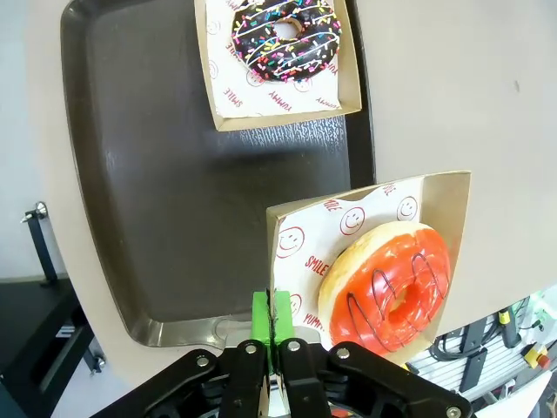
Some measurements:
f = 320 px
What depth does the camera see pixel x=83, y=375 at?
Roughly 127.4 cm.
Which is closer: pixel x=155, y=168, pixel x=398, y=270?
Pixel x=398, y=270.
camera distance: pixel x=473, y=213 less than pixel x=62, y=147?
No.
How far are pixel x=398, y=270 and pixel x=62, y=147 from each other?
Roughly 33.1 cm.
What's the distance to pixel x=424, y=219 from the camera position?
Roughly 18.5 cm.
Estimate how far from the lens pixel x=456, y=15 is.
Roughly 28.2 cm.
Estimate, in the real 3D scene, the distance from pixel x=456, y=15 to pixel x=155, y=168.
Roughly 38.8 cm.
